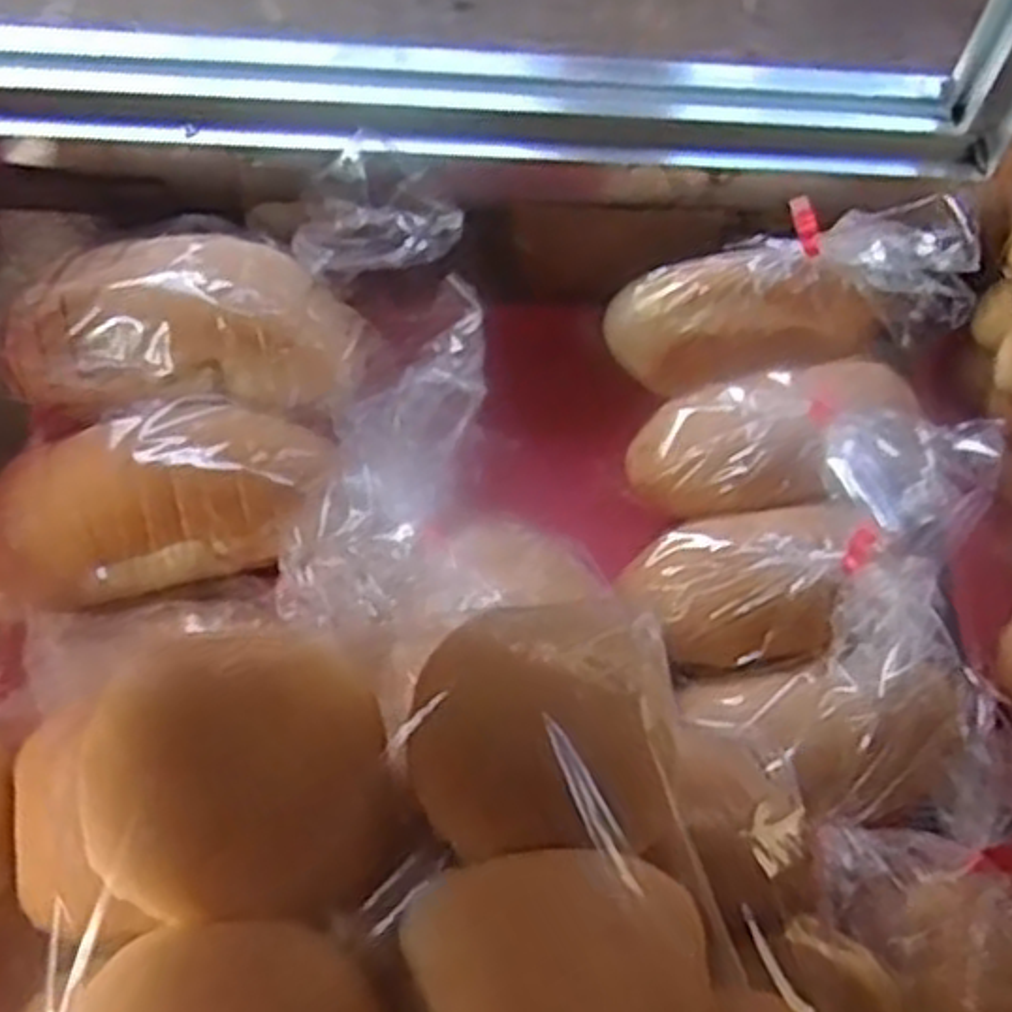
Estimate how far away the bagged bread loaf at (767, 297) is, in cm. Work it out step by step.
Edges: (604, 337), (980, 261)
Real size ≈ 18.4 cm
Size in the image = √((980 - 604)² + (337 - 261)²) = 384 px
Focal length ≈ 1210 px
Depth = focal length · real size / size in the image = 1210 · 18.4 / 384 = 58.0 cm
